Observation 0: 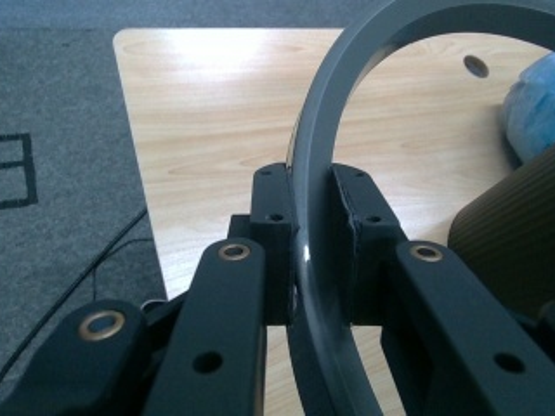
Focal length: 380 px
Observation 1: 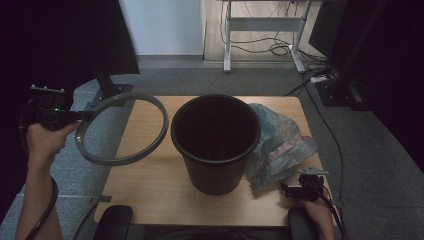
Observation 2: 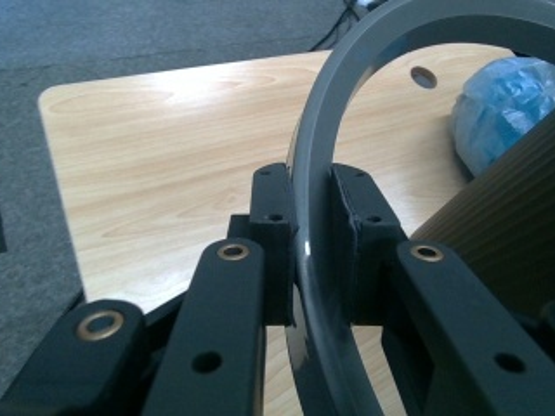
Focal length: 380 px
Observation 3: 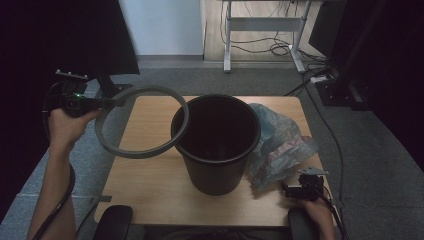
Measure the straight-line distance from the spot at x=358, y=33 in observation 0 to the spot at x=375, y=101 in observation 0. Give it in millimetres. 409
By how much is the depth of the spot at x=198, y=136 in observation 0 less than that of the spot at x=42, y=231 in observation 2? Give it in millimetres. 561
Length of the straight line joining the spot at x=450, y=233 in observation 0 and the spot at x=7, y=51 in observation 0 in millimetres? 1288
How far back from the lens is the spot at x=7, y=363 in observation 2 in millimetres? 834
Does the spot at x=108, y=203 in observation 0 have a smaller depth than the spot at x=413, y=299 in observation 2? no
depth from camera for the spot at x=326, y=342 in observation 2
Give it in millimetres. 82
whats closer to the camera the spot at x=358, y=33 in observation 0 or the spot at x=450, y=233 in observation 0 spot at x=358, y=33 in observation 0
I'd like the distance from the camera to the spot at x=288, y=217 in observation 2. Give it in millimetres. 84
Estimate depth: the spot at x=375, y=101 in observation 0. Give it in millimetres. 512
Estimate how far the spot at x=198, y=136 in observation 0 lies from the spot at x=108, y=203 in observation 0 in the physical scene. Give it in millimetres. 687
